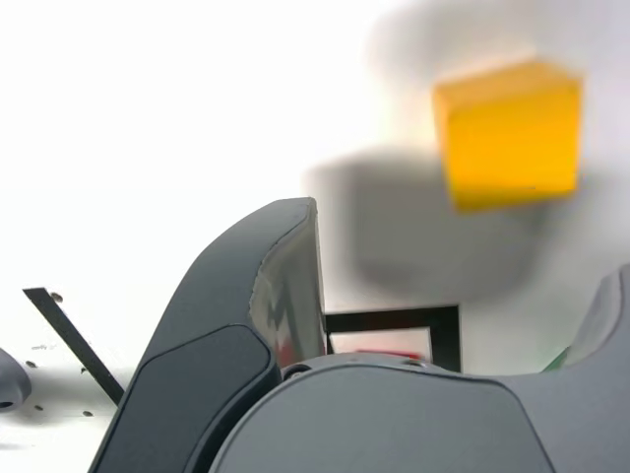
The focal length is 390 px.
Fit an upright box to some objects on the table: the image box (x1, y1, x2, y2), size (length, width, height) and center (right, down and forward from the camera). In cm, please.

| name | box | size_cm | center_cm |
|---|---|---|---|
| yellow cube | [433, 61, 582, 211] | [4.1, 3.7, 4.4] | [6.6, -3.9, 14.3] |

